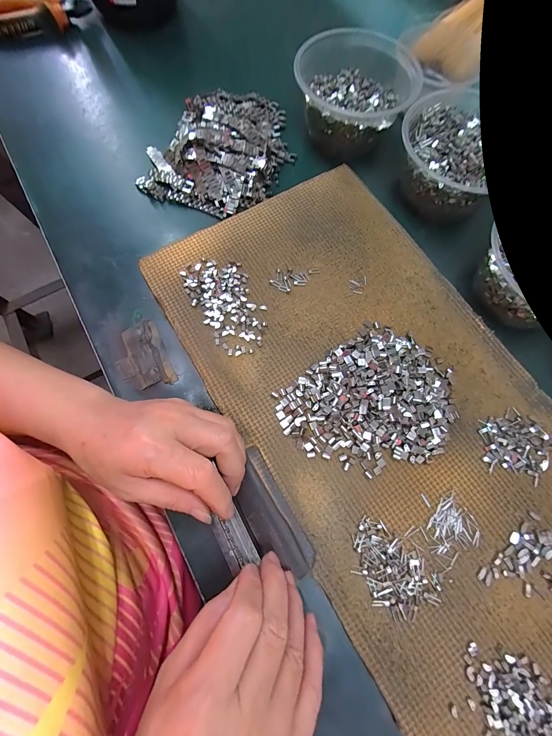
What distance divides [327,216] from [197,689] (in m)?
0.380

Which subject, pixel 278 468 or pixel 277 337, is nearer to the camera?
pixel 278 468

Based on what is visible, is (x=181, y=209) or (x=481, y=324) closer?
(x=481, y=324)

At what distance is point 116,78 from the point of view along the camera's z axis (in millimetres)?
410

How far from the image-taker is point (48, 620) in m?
0.148

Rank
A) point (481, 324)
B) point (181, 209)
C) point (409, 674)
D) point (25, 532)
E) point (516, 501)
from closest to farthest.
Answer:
point (25, 532)
point (409, 674)
point (516, 501)
point (481, 324)
point (181, 209)

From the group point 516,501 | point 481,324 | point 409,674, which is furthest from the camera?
point 481,324

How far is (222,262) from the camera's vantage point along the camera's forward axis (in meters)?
0.300

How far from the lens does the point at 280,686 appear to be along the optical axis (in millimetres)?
156

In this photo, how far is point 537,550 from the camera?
23.4 cm

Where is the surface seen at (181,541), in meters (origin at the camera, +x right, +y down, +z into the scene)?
(-0.077, 0.141, 0.239)

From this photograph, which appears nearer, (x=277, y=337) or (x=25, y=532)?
(x=25, y=532)

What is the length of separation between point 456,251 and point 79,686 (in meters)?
0.474

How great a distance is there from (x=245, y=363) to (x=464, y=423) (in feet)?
0.675

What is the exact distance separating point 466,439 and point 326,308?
173mm

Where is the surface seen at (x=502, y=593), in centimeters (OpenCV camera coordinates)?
(17.4, 17.4, 22.7)

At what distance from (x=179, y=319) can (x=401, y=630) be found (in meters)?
0.312

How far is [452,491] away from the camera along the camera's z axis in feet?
0.809

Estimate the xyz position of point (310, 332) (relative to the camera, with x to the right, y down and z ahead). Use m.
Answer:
(0.033, -0.034, 0.284)

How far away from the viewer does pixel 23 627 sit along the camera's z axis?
140 millimetres

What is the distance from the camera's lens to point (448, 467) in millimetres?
253

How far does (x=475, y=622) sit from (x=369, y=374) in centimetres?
20.1

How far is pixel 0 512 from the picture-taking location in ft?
0.498
